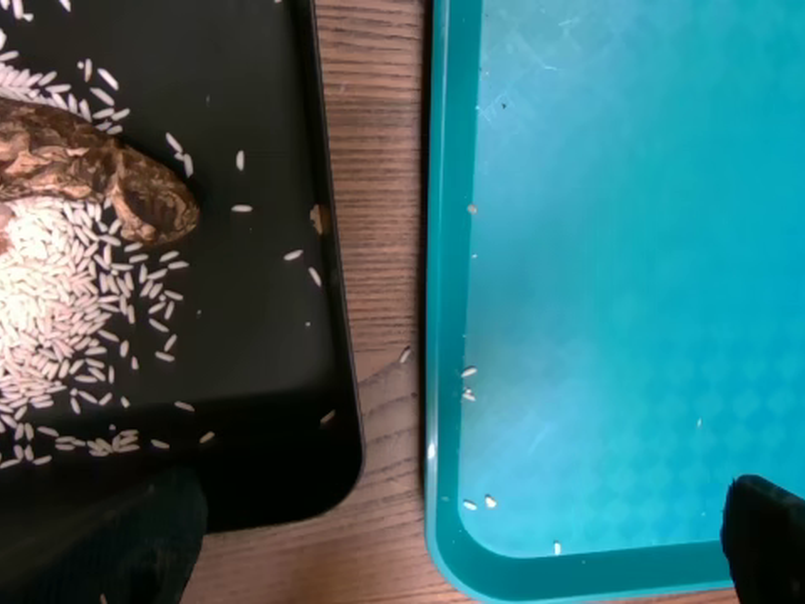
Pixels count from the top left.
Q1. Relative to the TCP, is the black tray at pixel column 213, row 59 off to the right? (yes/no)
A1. No

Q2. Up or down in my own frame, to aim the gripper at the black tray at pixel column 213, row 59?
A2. Up

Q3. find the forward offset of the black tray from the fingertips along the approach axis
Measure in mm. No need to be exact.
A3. 111 millimetres

